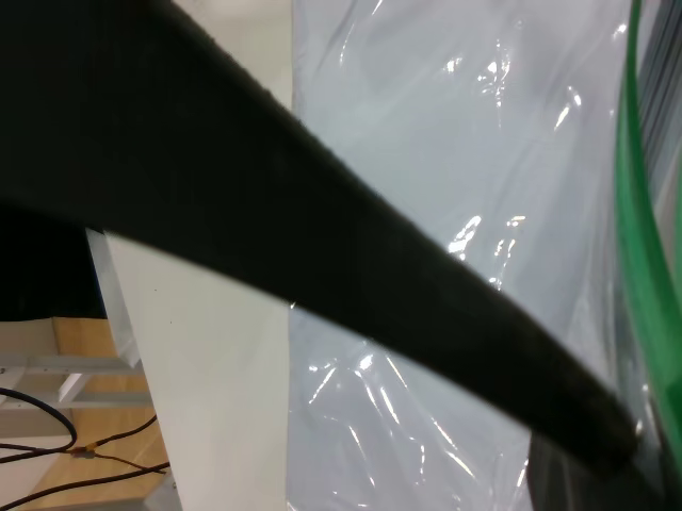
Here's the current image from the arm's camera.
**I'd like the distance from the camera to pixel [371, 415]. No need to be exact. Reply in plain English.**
The image puts pixel [371, 415] at a depth of 26 cm.

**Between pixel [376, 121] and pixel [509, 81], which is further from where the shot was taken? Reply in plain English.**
Depth comparison of pixel [509, 81] and pixel [376, 121]: the farther is pixel [376, 121].

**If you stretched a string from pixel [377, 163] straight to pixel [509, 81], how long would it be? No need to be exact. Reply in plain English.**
From pixel [377, 163] to pixel [509, 81] it is 6 cm.

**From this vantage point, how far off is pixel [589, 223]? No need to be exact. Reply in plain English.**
The distance between the lens and pixel [589, 223] is 20 cm.

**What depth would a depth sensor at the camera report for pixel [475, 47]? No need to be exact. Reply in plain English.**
The depth of pixel [475, 47] is 24 cm.

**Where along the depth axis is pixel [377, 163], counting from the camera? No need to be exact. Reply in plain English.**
The depth at pixel [377, 163] is 27 cm.

